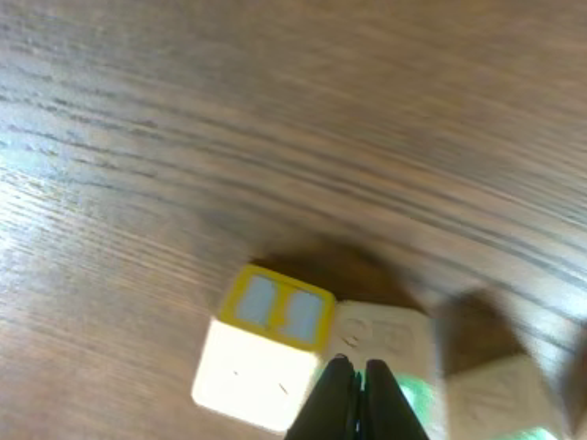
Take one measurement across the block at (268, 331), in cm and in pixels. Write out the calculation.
Real span ≈ 4.2 cm
Endpoints: (238, 419), (288, 276)
Span in the image = √((288 − 238)² + (419 − 276)²) = 151 px
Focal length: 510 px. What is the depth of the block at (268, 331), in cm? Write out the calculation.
Depth = focal length × real span / span in the image = 510 × 4.2 / 151 = 14.2 cm
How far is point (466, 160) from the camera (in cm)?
13.9
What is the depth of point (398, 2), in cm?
12.5
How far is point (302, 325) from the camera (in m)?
0.140
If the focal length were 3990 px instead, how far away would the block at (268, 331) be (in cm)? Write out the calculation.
Depth = focal length × real span / span in the image = 3990 × 4.2 / 151 = 111.0 cm
